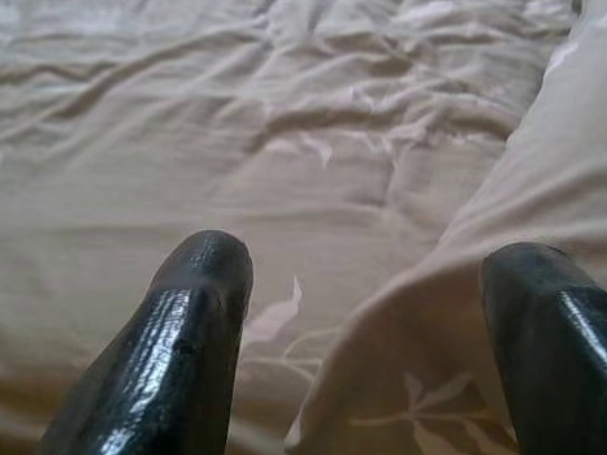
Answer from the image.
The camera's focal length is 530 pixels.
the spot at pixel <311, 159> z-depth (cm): 44.8
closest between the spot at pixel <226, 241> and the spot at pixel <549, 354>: spot at pixel <549, 354>
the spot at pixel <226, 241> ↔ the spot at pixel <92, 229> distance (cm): 34.5
